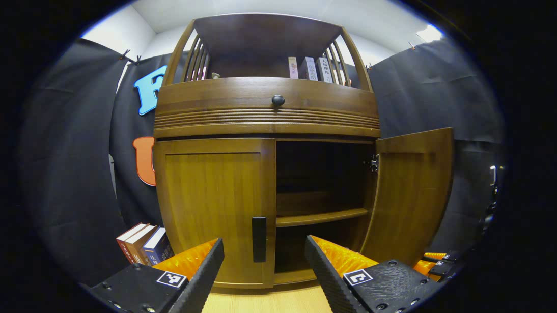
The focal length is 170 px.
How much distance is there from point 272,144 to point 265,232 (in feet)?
0.72

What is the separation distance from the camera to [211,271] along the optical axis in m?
0.09

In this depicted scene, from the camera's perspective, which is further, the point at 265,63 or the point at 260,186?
the point at 265,63

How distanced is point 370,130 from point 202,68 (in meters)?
0.71

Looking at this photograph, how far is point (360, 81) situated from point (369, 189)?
14.28 inches

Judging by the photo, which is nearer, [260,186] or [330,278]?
[330,278]

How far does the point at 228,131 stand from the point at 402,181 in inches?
15.27

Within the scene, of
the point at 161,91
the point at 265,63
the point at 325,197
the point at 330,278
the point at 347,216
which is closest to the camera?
the point at 330,278

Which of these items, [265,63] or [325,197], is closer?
[325,197]

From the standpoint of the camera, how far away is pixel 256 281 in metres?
0.35

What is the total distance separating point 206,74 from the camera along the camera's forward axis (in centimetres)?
65.2

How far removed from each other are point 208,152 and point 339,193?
1.518ft

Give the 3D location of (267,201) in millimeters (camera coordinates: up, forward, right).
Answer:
(-109, 333, -23)

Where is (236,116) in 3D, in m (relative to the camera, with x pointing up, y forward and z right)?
(0.094, 0.316, -0.084)

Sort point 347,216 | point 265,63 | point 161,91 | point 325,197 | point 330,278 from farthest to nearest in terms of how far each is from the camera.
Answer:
point 265,63 → point 325,197 → point 347,216 → point 161,91 → point 330,278

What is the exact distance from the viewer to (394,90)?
2.620ft

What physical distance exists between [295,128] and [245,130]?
0.338ft

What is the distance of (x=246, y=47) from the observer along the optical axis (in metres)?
0.60

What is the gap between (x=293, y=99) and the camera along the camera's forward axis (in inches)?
13.28

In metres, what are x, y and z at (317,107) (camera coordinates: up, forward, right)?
(0.127, 0.346, 0.090)

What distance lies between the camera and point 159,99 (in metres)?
0.28

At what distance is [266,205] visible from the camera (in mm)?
333

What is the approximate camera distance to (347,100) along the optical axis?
0.36m
